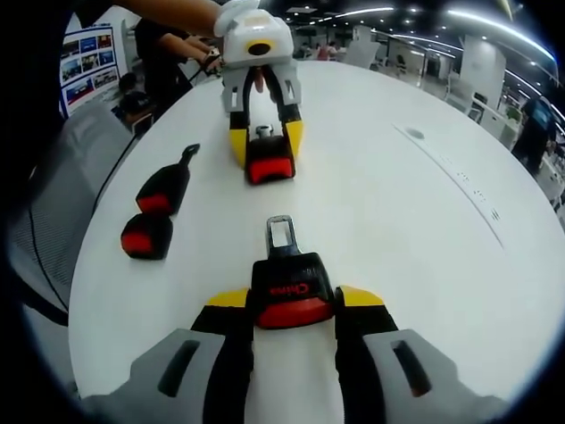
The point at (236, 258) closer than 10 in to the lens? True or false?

True.

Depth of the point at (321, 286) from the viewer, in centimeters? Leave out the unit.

10.4

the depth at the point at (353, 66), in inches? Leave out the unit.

39.1

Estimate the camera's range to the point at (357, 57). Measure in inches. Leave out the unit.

42.1

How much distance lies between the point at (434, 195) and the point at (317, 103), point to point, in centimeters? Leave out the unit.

33.0

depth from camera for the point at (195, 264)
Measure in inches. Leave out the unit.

5.8

